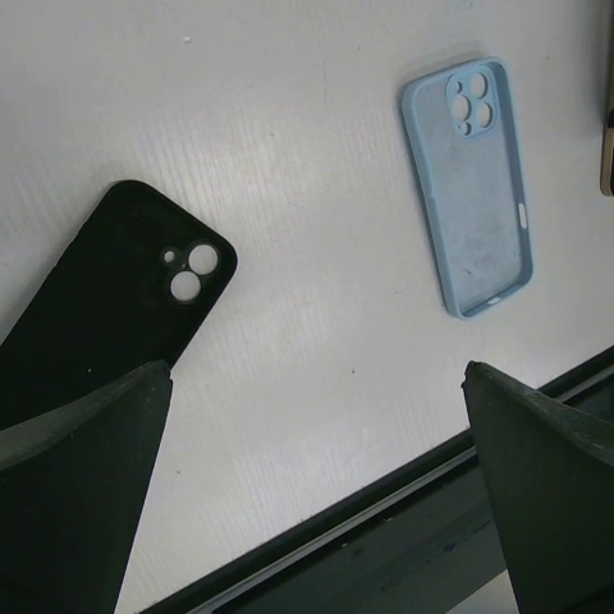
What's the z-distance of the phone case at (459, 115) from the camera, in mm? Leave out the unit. 330
